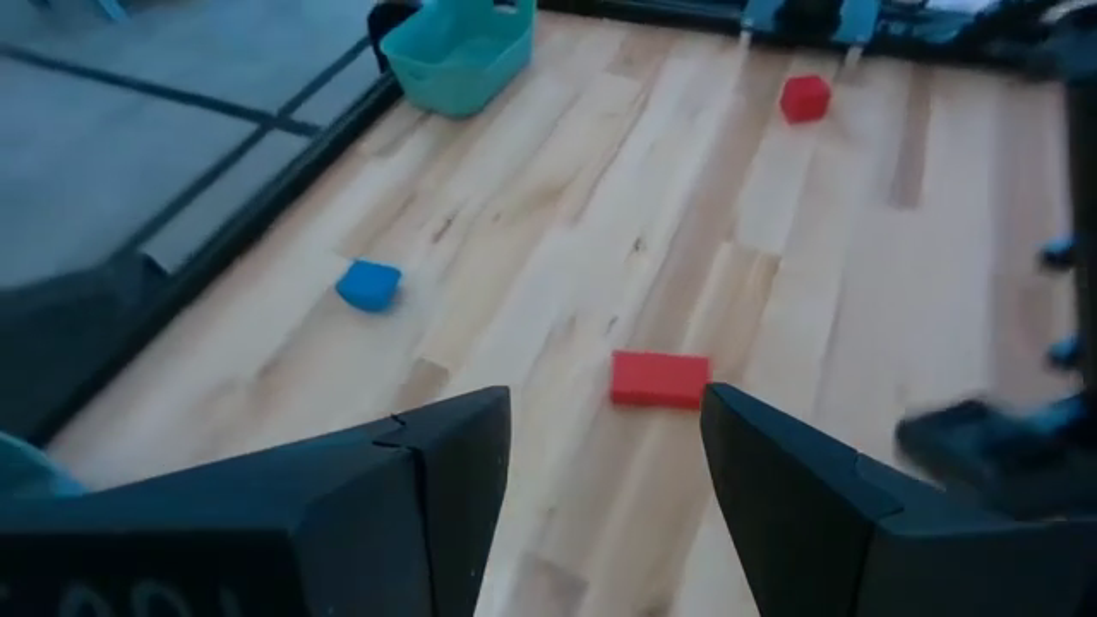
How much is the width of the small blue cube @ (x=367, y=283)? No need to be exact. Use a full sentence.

A grasp on the small blue cube @ (x=367, y=283) requires a jaw opening of about 39 millimeters.

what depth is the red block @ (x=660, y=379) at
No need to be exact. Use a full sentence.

The red block @ (x=660, y=379) has a depth from the camera of 344 millimeters.

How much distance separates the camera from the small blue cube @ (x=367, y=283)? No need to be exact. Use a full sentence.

The small blue cube @ (x=367, y=283) appears at a camera distance of 403 millimeters.

